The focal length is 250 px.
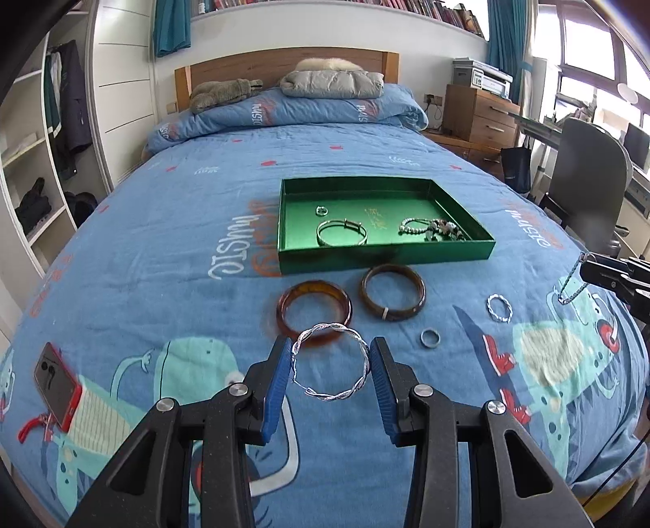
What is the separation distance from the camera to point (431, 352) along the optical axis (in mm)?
218

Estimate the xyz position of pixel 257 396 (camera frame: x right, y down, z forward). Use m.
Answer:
(-0.022, 0.037, 0.069)

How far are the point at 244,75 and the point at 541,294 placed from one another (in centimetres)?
186.0

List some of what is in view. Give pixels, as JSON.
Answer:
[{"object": "chair", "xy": [589, 179]}, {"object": "twisted silver ring", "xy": [499, 308]}, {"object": "twisted silver bangle", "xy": [331, 360]}, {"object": "dark brown bangle", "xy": [393, 291]}, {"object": "beaded bracelet", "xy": [433, 228]}, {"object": "amber bangle", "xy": [314, 311]}]

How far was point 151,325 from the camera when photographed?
0.758 feet

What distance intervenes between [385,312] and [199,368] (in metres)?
0.190

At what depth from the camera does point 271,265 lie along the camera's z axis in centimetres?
29.9

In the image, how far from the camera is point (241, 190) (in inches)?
18.44

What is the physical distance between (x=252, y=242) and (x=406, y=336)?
0.233 meters

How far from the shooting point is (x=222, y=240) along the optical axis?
0.338 m

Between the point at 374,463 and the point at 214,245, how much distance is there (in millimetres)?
330

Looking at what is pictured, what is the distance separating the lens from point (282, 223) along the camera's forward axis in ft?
1.130

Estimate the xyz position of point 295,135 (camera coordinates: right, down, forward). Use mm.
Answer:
(-140, -560, 875)

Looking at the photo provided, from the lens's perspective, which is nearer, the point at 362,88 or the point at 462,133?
the point at 362,88

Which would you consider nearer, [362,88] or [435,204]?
[435,204]

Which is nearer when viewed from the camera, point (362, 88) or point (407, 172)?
point (407, 172)

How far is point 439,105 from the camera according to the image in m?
1.503

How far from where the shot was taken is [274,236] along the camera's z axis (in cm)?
34.3
